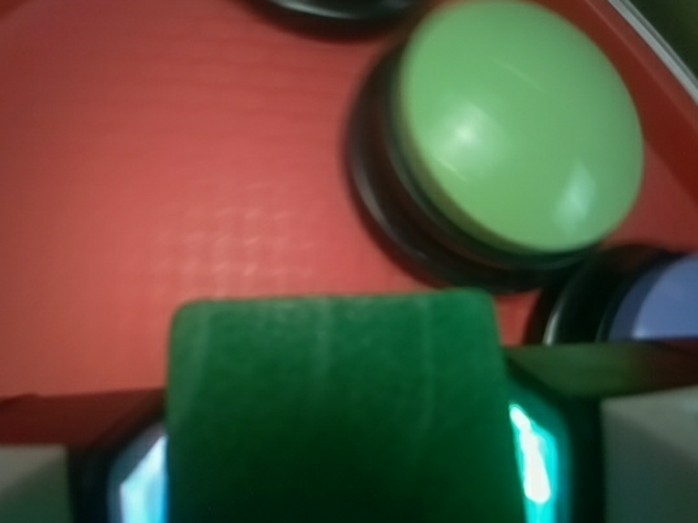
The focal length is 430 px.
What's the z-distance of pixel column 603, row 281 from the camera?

126 mm from the camera.

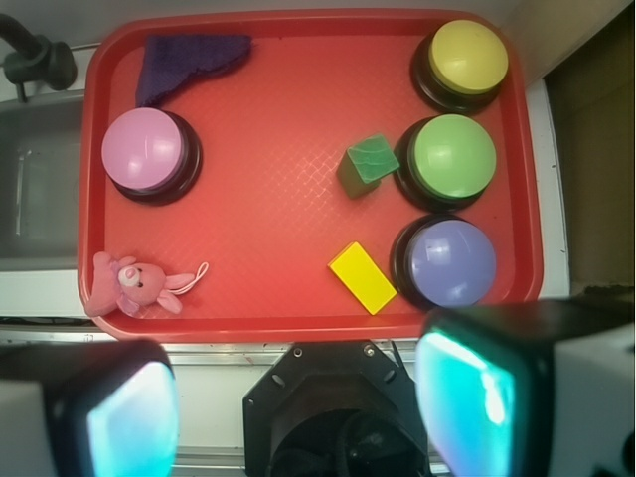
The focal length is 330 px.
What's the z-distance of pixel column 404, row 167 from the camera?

281 mm from the camera.

